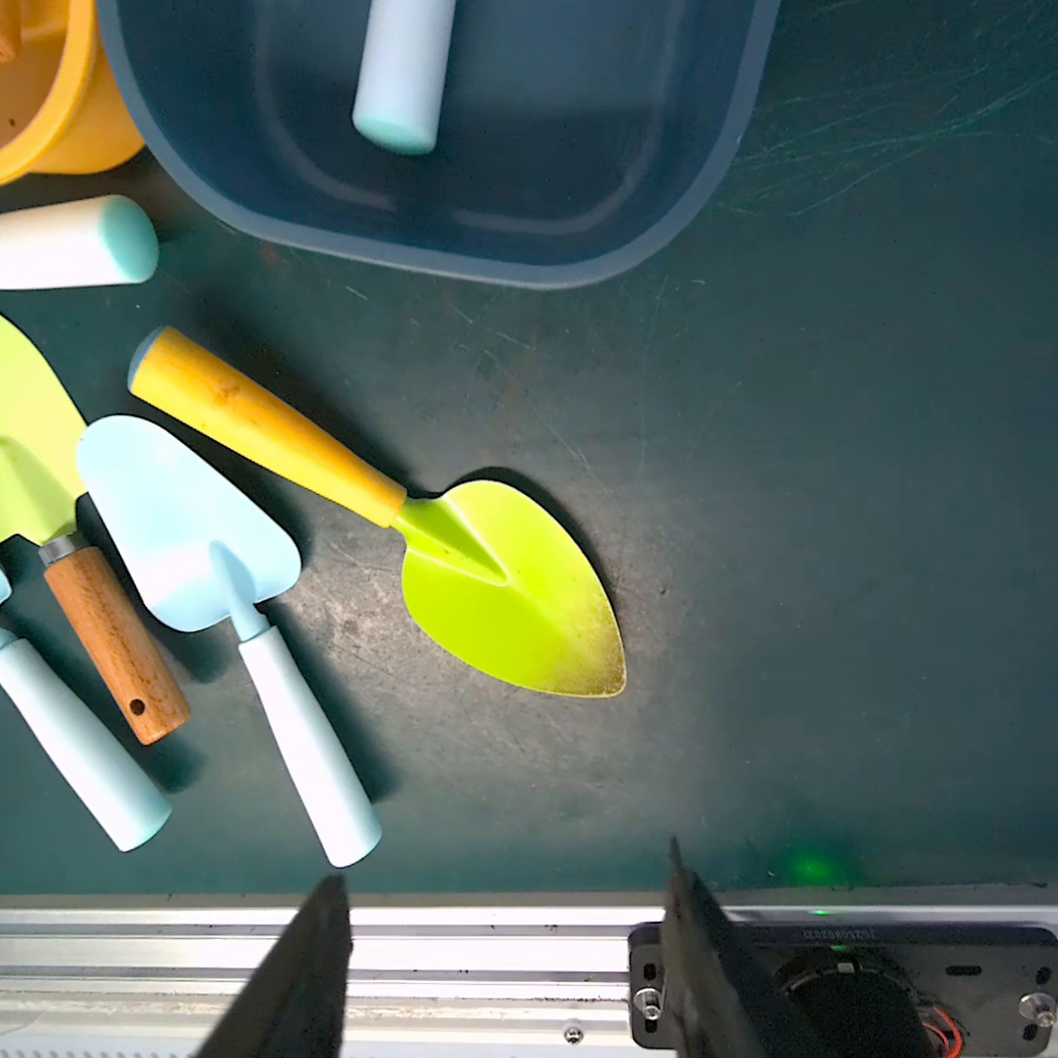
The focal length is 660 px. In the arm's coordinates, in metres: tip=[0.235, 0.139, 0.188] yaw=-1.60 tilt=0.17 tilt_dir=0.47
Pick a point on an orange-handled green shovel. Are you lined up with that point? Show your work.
Orange-handled green shovel: pixel (504, 590)
Where the gripper would land: (545, 542)
Offset right in the picture ≈ -0.016 m
Offset up in the picture ≈ -0.019 m
Picture right, in the arm's axes = (cos(yaw), sin(yaw)) = (cos(-1.60), sin(-1.60)) = (-0.029, -1.000)
Picture up, in the arm's axes = (-sin(yaw), cos(yaw)) = (1.000, -0.029)
Move = offset right * picture right + offset up * picture up = -0.016 * (-0.029, -1.000) + (-0.019) * (1.000, -0.029) = (-0.019, 0.017) m
Goal = tip + move = (0.235, 0.139) + (-0.019, 0.017) = (0.216, 0.156) m
Length of the move = sqrt((-0.019)^2 + 0.017^2) = 0.025 m
Lined up (within 0.02 m)? 0.025 >= 0.02, so no
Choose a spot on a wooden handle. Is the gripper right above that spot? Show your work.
Wooden handle: pixel (185, 379)
Where the gripper would land: (545, 542)
Offset right in the picture ≈ -0.123 m
Offset up in the picture ≈ 0.059 m
Picture right, in the arm's axes = (cos(yaw), sin(yaw)) = (cos(-1.60), sin(-1.60)) = (-0.029, -1.000)
Picture up, in the arm's axes = (-sin(yaw), cos(yaw)) = (1.000, -0.029)
Move = offset right * picture right + offset up * picture up = -0.123 * (-0.029, -1.000) + 0.059 * (1.000, -0.029) = (0.063, 0.121) m
Goal = tip + move = (0.235, 0.139) + (0.063, 0.121) = (0.298, 0.260) m
Length of the move = sqrt(0.063^2 + 0.121^2) = 0.136 m
Lined up (within 0.02 m)? 0.136 >= 0.02, so no
